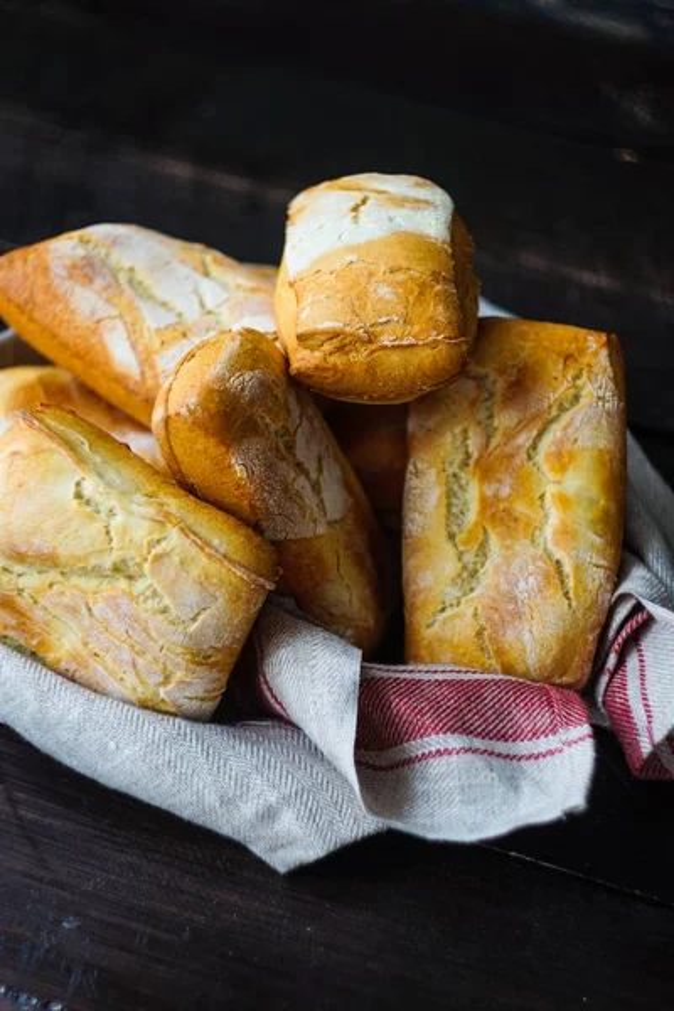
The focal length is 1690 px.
Along the viewing direction, how far away is the crusty bread roll at [518, 504], in cm? Format: JSON
=> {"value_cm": 63.0}
Tell me the distance from the camera to the point at [96, 167]. Measure in cm. Format: JSON
=> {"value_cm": 86.0}
What's the z-distance of the point at [27, 797] from the camera, in cm? Format: JSON
=> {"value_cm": 60.4}
Is the separation between the point at [324, 331] and the camera under 32 centimeters? Format: JSON
=> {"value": false}
